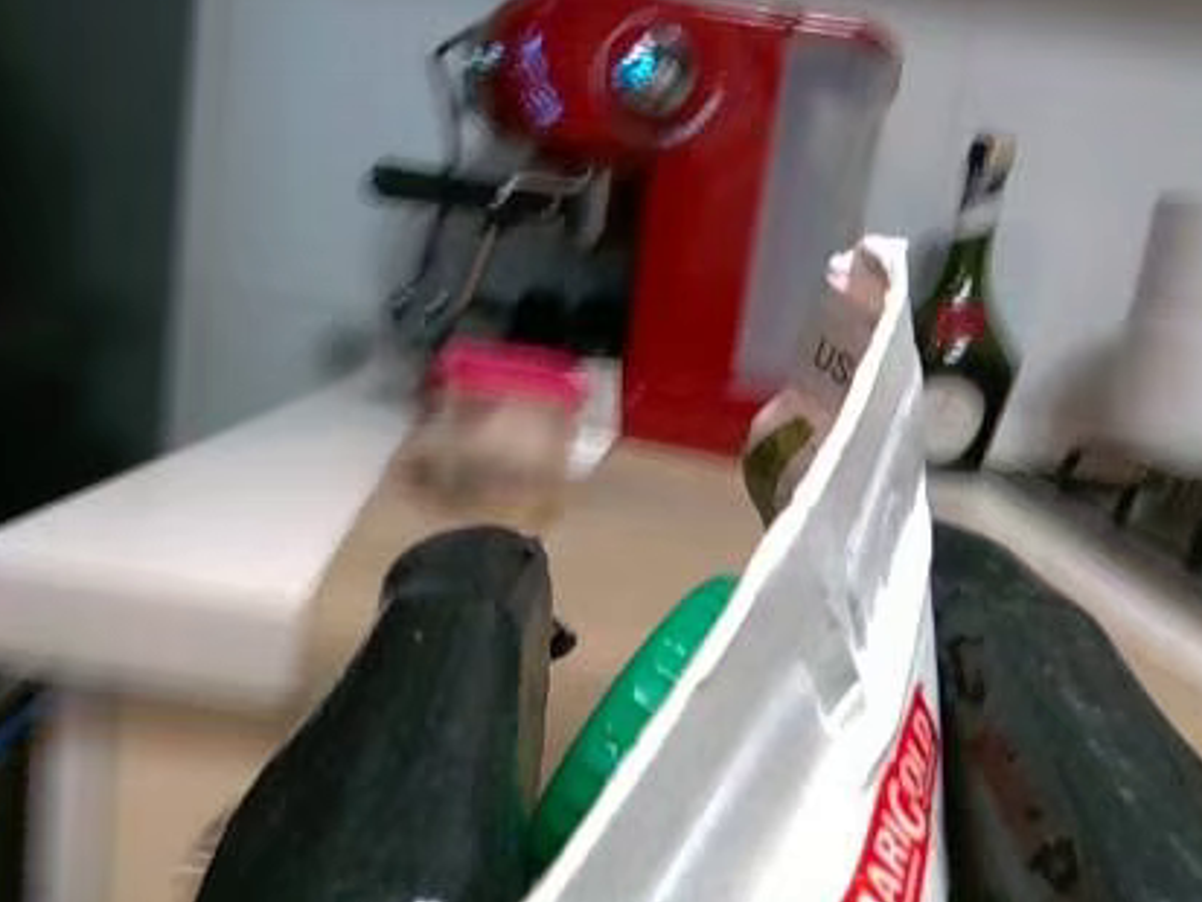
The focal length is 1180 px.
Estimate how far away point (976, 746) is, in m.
0.07
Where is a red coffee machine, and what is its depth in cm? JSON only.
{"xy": [731, 117], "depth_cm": 69.5}
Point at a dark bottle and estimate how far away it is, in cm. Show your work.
Position in the image: (970, 370)
Edges: (962, 196), (966, 467)
Size in the image = sqrt((966 - 962)^2 + (467 - 196)^2) = 271 px
Real size: about 19.1 cm
Depth = focal length * real size / size in the image = 1180 * 19.1 / 271 = 83.2 cm
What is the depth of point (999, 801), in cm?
6.9
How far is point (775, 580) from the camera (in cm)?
6.8
